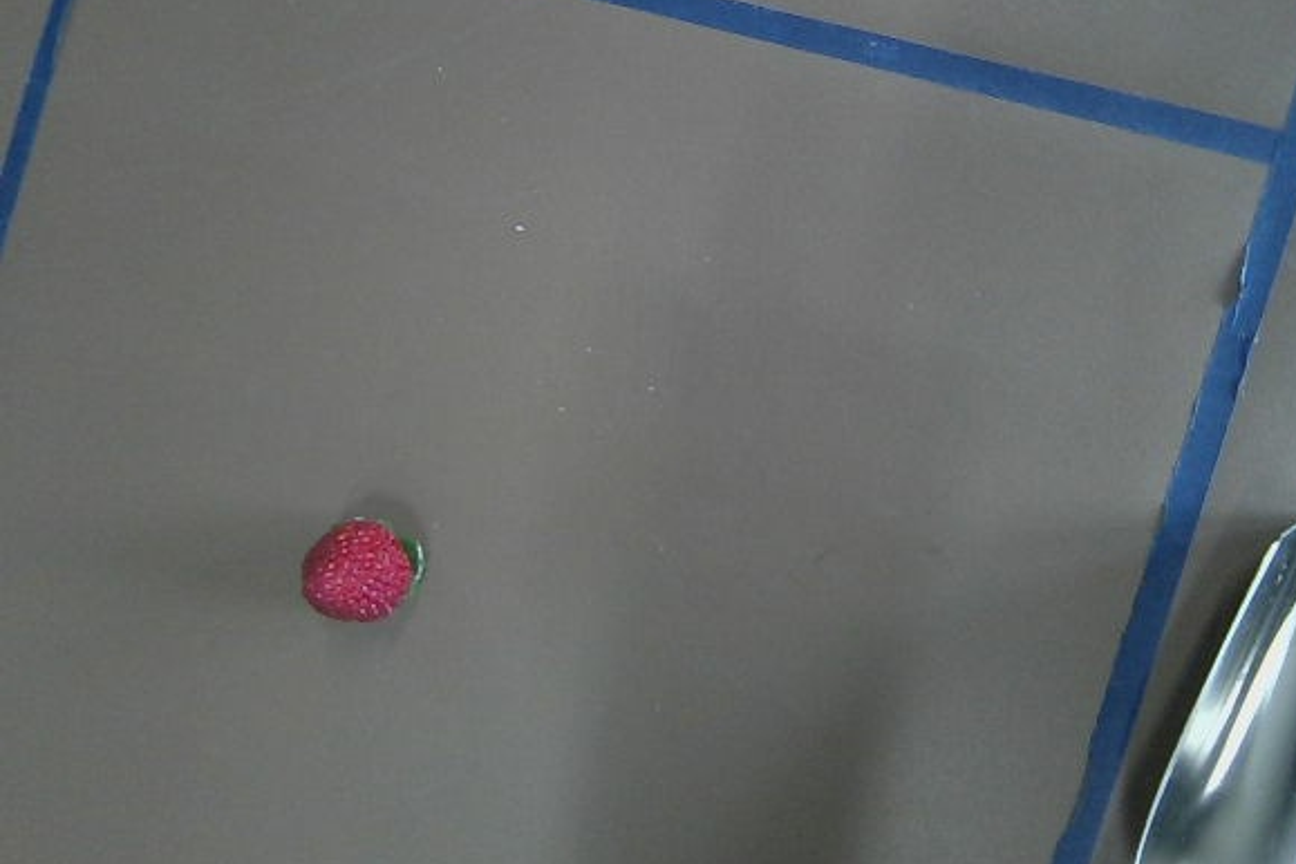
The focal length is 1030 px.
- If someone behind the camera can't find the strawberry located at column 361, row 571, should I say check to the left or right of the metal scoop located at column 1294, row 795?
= left
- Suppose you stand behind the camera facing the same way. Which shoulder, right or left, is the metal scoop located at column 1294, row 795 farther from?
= left
